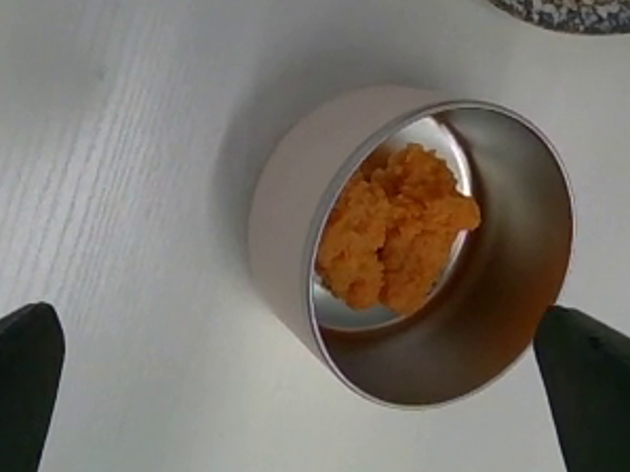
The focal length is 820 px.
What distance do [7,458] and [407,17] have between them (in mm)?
253

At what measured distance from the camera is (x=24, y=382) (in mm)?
129

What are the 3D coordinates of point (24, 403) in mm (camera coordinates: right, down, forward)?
(-46, 26, 129)

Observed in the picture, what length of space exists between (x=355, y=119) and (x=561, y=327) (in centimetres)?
16.1

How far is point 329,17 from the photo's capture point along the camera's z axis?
314 millimetres

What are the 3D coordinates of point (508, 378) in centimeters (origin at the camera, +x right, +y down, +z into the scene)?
(9.7, 7.1, 41.3)

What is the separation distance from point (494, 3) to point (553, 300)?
11.8 cm

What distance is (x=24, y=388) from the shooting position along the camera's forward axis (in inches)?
5.08

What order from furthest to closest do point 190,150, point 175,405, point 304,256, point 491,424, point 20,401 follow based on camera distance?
1. point 491,424
2. point 175,405
3. point 190,150
4. point 304,256
5. point 20,401

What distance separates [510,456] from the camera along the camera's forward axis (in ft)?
1.410

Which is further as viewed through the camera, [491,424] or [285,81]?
[491,424]

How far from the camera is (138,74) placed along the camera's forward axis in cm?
29.0

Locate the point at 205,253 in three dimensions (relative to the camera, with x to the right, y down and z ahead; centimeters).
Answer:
(-4.3, 0.7, 32.1)

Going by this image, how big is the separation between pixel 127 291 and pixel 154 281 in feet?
0.036

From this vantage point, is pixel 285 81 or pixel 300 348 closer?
pixel 285 81

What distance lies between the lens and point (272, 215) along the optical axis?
0.982 ft

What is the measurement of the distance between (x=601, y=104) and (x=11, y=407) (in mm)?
332

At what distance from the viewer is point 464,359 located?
13.08 inches

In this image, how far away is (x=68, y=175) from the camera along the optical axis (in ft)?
0.949

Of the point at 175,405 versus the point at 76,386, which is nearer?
the point at 76,386

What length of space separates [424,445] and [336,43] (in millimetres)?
200

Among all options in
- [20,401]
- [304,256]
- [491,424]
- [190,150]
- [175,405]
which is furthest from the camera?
[491,424]

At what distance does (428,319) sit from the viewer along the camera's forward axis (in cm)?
35.6
